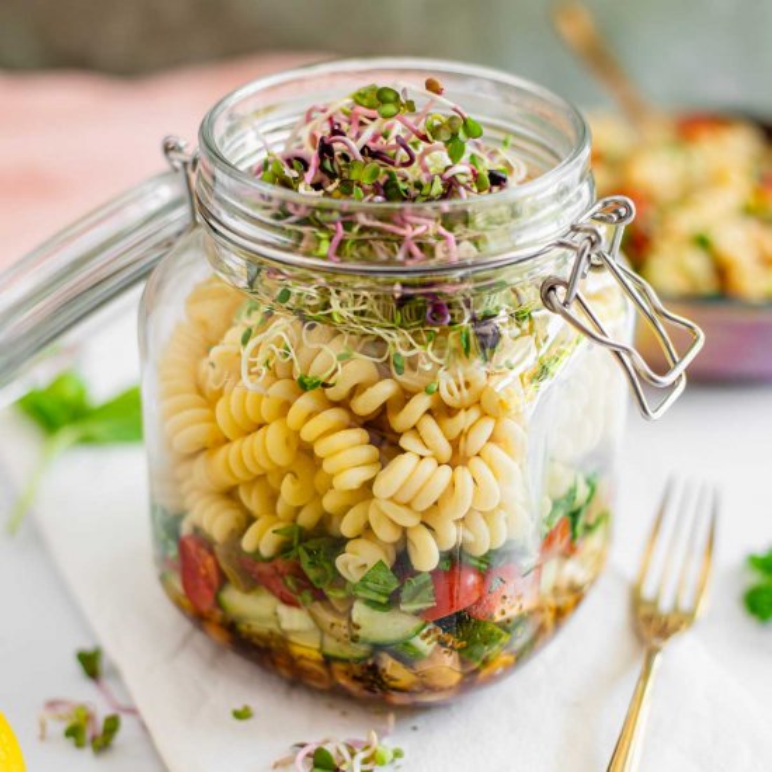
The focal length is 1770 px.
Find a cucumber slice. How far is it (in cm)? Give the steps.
Position in the image: (383, 625)
Opposite edges: (351, 621), (421, 629)
Size in the image = √((421 − 351)² + (629 − 621)²) = 70 px
True size ≈ 1.8 cm
Depth = focal length × true size / size in the image = 1770 × 1.8 / 70 = 45.5 cm
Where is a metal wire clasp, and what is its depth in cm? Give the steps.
Position in the image: (637, 294)
Opposite edges: (579, 221), (671, 403)
Size in the image = √((671 − 579)² + (403 − 221)²) = 204 px
True size ≈ 5.2 cm
Depth = focal length × true size / size in the image = 1770 × 5.2 / 204 = 45.1 cm
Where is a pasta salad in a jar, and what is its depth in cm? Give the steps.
Position in the image: (381, 397)
Opposite edges: (372, 696), (393, 77)
Size in the image = √((393 − 372)² + (696 − 77)²) = 619 px
True size ≈ 15.9 cm
Depth = focal length × true size / size in the image = 1770 × 15.9 / 619 = 45.5 cm
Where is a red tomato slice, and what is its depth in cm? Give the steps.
Position in the image: (200, 571)
Opposite edges: (191, 534), (207, 611)
Size in the image = √((207 − 191)² + (611 − 534)²) = 79 px
True size ≈ 2.2 cm
Depth = focal length × true size / size in the image = 1770 × 2.2 / 79 = 49.3 cm
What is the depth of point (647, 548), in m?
0.559
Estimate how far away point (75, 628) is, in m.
0.534
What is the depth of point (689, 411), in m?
0.658
